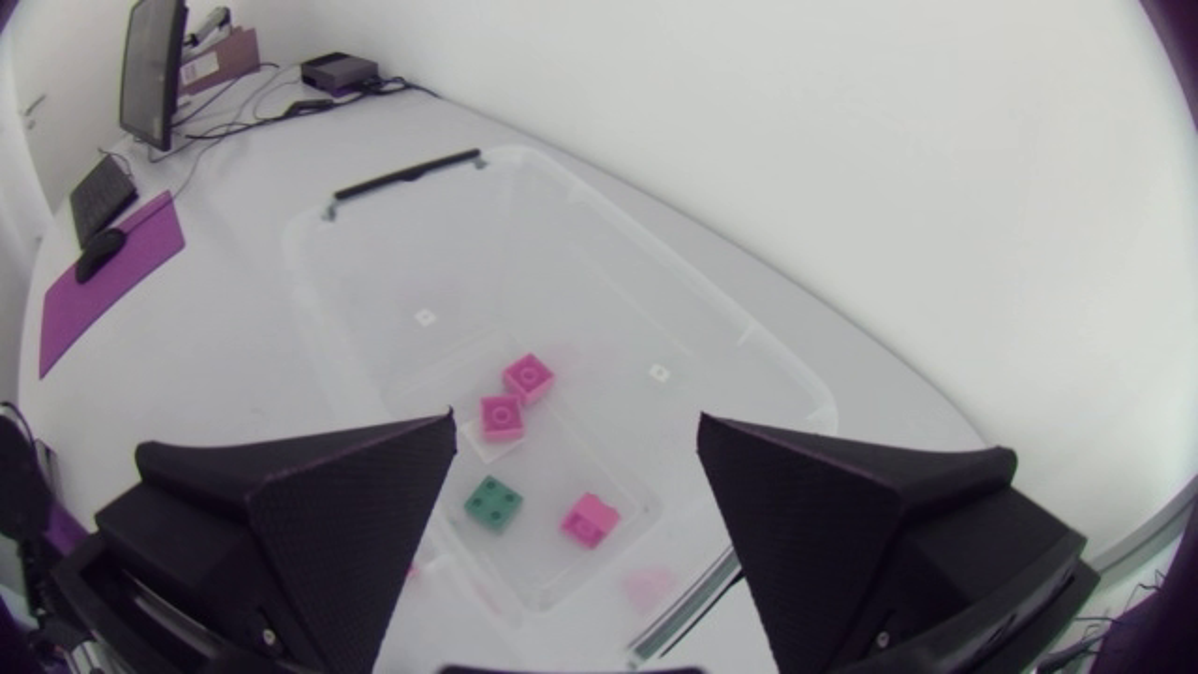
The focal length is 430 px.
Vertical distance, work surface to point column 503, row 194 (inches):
5.6
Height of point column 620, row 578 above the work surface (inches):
0.0
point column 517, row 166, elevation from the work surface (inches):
6.5
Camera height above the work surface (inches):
12.6
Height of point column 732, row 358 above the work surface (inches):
6.1
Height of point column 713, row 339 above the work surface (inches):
6.1
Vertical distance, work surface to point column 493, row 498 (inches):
0.9
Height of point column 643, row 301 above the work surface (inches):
5.6
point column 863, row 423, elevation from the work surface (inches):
0.0
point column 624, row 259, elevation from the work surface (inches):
6.1
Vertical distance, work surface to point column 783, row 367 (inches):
6.8
